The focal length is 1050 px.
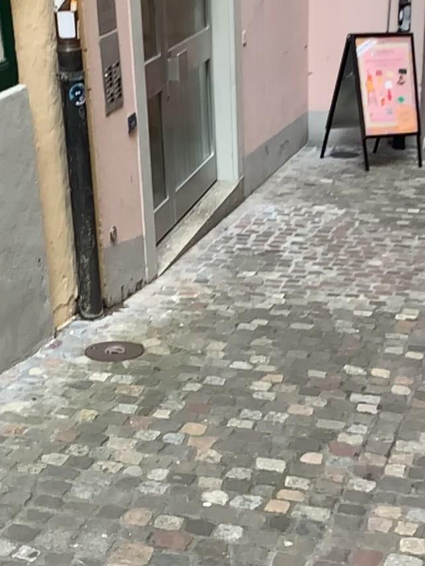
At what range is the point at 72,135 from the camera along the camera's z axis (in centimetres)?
470

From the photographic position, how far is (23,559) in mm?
2845

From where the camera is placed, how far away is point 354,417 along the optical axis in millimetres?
3939

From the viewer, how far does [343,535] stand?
3.04 meters

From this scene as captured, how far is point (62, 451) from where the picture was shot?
3.56m

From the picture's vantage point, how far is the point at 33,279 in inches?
176

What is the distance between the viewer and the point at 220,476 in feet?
11.2

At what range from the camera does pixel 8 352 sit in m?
4.32

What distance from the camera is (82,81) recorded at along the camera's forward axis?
4680 mm
